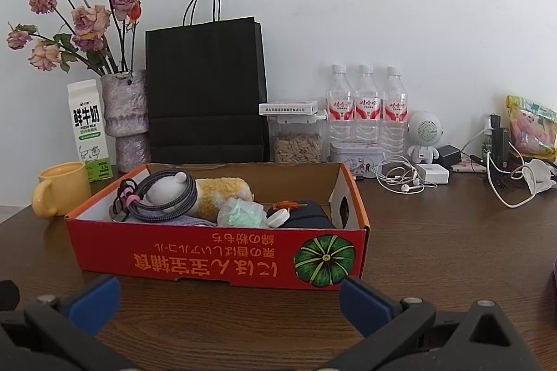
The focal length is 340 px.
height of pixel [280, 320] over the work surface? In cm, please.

0.0cm

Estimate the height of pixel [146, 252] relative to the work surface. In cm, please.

3.8cm

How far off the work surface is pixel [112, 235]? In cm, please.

5.6cm

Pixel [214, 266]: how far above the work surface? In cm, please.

2.7cm

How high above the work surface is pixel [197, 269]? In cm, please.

2.2cm

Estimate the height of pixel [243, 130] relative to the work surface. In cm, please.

9.2cm

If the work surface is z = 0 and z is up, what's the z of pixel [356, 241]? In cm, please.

6.0cm

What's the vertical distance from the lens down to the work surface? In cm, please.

21.0cm

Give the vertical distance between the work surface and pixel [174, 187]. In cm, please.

7.9cm

